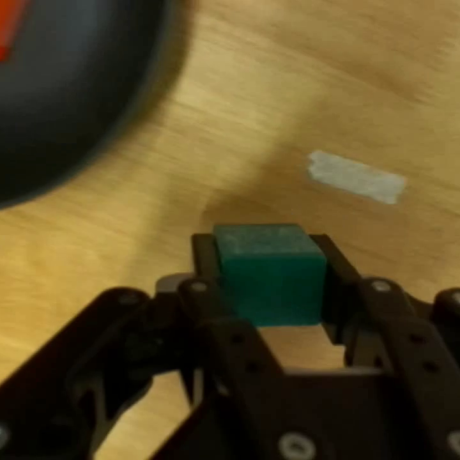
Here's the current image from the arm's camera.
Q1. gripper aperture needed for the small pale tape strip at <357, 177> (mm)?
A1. 13 mm

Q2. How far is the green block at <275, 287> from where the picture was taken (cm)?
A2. 15 cm

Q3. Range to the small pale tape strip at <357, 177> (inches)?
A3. 8 in

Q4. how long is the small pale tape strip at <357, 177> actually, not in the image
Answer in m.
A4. 0.04 m

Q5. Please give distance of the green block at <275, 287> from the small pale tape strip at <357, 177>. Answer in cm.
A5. 8 cm

